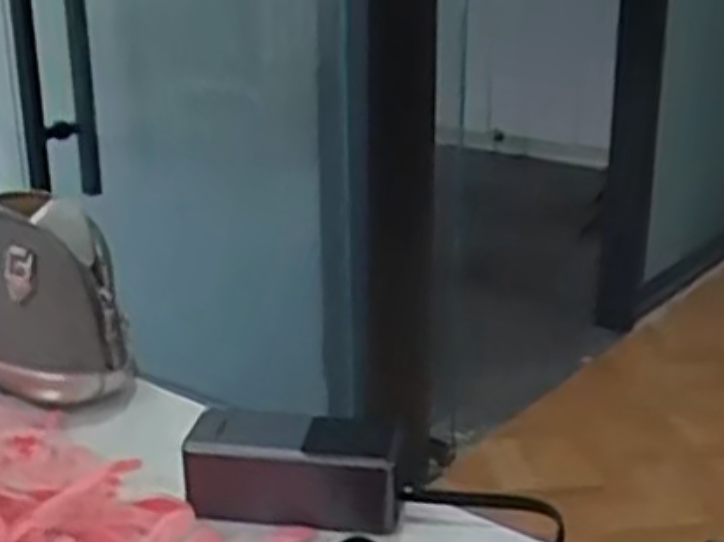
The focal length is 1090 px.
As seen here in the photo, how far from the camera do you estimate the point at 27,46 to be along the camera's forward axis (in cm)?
189.1

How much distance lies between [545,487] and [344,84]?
3.426 ft

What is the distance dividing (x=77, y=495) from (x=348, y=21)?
83.6cm

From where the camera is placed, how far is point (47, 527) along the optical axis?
0.606m

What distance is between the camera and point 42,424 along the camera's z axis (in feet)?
2.420

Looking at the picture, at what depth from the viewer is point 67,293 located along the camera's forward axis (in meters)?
0.742

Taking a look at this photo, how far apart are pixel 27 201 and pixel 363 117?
76.2 centimetres

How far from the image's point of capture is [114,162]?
2102mm

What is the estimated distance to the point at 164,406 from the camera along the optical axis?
78.6 cm

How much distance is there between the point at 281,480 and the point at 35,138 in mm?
1496

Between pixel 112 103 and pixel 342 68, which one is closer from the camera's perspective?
pixel 342 68

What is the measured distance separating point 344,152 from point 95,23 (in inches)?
27.09

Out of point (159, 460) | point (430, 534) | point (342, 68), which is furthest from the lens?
point (342, 68)

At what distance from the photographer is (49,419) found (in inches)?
29.10

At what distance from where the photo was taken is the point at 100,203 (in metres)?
2.194

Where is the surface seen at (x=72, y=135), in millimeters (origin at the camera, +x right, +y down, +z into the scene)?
(-552, -260, 2062)

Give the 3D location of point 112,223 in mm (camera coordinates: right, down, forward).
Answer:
(-536, -101, 2327)

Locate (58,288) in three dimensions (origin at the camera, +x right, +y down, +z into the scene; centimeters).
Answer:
(-20.9, 1.2, 74.5)

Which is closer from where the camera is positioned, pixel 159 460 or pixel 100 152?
pixel 159 460

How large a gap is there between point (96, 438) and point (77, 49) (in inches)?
52.88

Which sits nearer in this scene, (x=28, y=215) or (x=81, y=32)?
(x=28, y=215)

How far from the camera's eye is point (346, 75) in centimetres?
139.8

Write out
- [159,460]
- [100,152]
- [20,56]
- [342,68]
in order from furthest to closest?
[100,152] → [20,56] → [342,68] → [159,460]
